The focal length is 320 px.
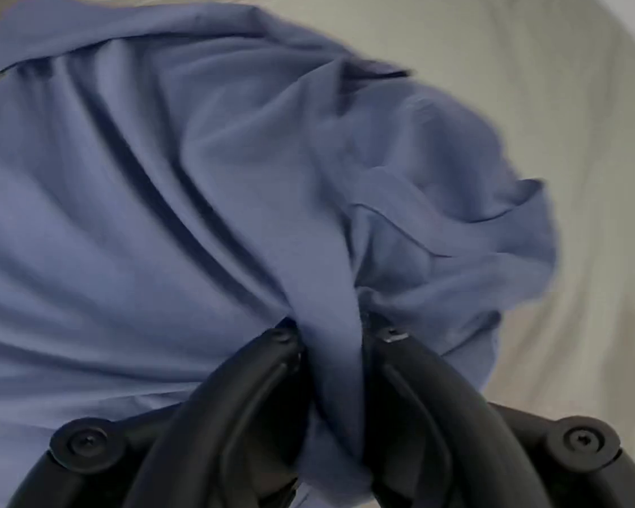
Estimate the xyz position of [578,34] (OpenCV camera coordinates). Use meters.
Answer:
(0.330, -0.254, 0.244)

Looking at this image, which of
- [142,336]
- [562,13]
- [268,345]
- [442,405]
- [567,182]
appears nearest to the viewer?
[442,405]

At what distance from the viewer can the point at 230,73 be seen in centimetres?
13.4

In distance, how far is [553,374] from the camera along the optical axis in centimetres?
14.0

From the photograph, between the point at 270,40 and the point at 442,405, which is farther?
the point at 270,40

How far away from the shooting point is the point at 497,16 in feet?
0.67

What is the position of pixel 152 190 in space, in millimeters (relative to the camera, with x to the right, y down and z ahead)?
(-68, -23, 120)

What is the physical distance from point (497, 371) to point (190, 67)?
0.693 feet

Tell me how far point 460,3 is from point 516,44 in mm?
62

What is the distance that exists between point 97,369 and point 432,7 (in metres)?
0.31

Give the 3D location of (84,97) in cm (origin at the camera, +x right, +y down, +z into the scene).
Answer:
(-11.6, -6.9, 11.8)

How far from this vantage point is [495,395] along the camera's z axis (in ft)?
0.43

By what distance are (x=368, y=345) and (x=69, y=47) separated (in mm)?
202

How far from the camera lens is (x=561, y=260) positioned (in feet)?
0.51

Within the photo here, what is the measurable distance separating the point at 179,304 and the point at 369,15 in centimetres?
20.6

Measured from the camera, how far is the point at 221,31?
0.455ft

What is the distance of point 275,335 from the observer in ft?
0.32

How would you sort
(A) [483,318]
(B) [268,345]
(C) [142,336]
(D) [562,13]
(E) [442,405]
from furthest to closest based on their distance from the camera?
(D) [562,13]
(A) [483,318]
(C) [142,336]
(B) [268,345]
(E) [442,405]

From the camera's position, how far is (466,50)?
18.1cm

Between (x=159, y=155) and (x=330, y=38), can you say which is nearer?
(x=159, y=155)

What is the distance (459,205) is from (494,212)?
0.02 metres

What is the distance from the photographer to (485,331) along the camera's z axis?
0.458 feet
